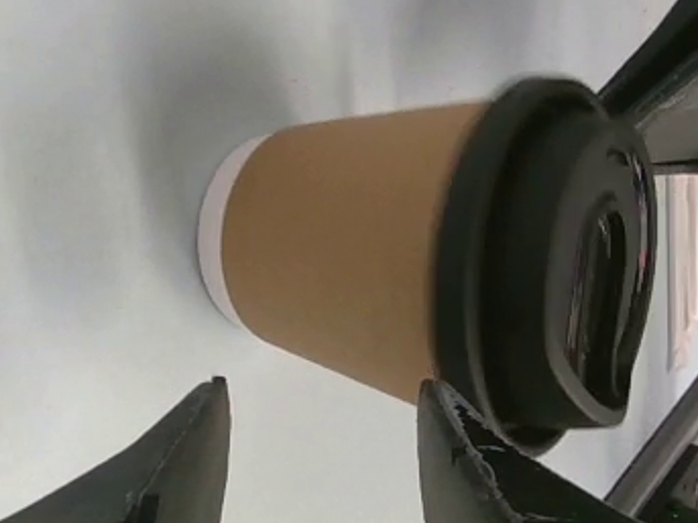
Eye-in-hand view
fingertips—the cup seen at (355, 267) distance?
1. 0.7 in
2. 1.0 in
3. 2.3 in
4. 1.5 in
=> 4
